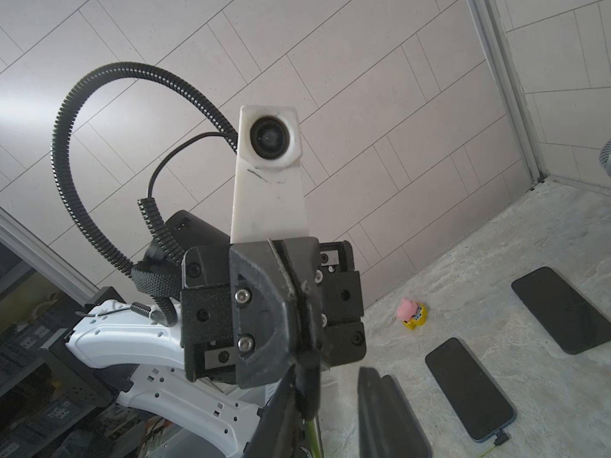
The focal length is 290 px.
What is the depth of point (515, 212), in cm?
67.8
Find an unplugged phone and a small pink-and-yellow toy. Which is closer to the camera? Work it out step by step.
Unplugged phone: pixel (570, 320), depth ≈ 44.1 cm
Small pink-and-yellow toy: pixel (411, 312), depth ≈ 60.4 cm
Comparison: 44.1 < 60.4
Closer to the camera: unplugged phone
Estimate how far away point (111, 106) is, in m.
0.56
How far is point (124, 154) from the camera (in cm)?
59.2
